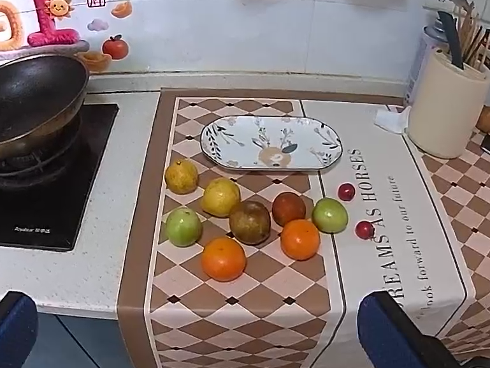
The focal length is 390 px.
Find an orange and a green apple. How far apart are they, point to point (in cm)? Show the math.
Orange: pixel (223, 259), depth ≈ 54.6 cm
Green apple: pixel (184, 228), depth ≈ 58.7 cm
Difference across the image ≈ 6.9 cm
Depth difference = 58.7 − 54.6 = 4.1 cm
Straight-line distance = √(difference across the image² + depth difference²) = √(6.9² + 4.1²) = 8.0 cm
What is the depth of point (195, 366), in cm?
65.1
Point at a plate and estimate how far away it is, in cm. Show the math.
Position in the image: (294, 145)
Edges: (200, 142), (341, 144)
Size in the image = √((341 − 200)² + (144 − 142)²) = 141 px
Actual size ≈ 28.0 cm
Distance = focal length × actual size ÷ size in the image = 390 × 28.0 ÷ 141 = 77.4 cm
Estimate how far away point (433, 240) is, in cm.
59.0
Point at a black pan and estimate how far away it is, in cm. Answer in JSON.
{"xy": [25, 101], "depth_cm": 78.0}
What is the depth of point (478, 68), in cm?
63.2
